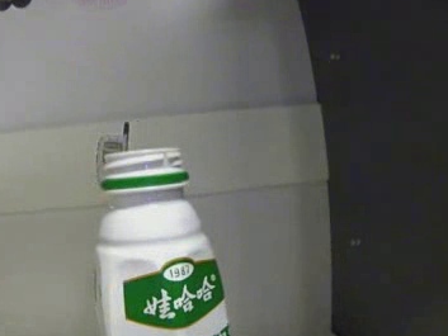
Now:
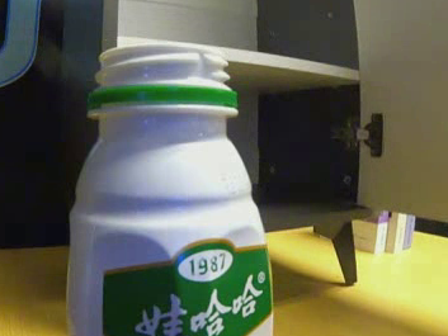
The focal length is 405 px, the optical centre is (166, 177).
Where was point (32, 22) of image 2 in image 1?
hidden
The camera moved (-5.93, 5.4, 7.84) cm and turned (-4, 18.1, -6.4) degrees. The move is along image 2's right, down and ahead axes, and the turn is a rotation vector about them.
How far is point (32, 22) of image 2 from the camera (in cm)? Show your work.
Match in image 1: hidden, so can't triangulate
Estimated depth ≈ 73.4 cm
